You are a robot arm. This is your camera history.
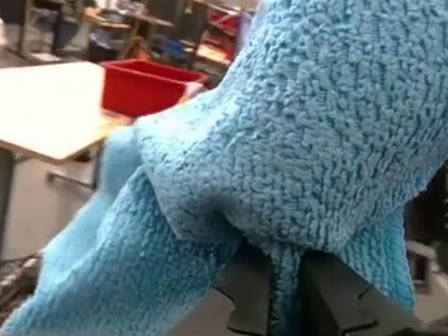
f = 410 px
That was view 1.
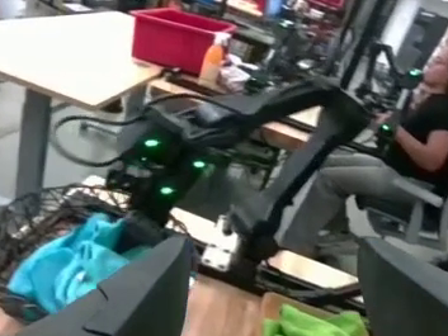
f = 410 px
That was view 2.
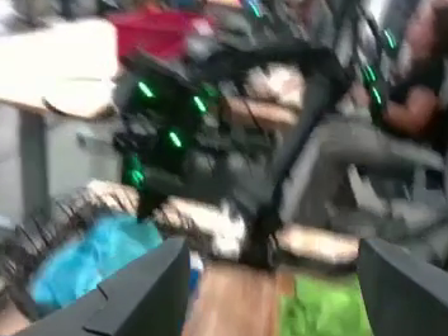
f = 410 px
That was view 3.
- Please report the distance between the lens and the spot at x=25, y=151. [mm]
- 1863 mm
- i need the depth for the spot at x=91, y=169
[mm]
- 3007 mm
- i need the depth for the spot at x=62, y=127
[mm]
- 3588 mm
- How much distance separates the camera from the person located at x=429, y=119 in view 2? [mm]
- 2020 mm
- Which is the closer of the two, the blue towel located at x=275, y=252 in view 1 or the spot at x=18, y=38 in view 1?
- The blue towel located at x=275, y=252 in view 1
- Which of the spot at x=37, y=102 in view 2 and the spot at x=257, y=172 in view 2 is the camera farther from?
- The spot at x=257, y=172 in view 2
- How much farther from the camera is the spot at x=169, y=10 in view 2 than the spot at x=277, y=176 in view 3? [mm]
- 1547 mm
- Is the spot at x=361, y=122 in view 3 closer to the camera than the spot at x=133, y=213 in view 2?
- No
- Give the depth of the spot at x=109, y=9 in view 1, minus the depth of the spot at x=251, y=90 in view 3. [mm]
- 2637 mm
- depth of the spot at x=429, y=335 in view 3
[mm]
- 71 mm
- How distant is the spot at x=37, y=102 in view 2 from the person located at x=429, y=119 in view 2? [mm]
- 1832 mm
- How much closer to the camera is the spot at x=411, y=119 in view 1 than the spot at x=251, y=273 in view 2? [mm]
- 715 mm
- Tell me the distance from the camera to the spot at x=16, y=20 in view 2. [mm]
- 2128 mm
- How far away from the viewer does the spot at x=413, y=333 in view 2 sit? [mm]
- 77 mm
